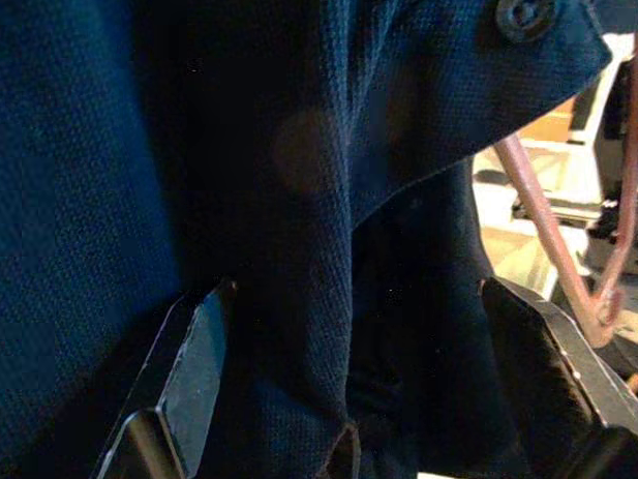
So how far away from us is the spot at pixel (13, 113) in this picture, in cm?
6.2cm

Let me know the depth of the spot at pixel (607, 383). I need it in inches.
2.6in

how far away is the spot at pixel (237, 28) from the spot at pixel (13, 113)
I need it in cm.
3.7cm

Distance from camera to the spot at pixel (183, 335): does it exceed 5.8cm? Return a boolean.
true

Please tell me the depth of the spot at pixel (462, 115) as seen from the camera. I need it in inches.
3.3in

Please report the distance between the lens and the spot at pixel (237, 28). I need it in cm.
7.1cm

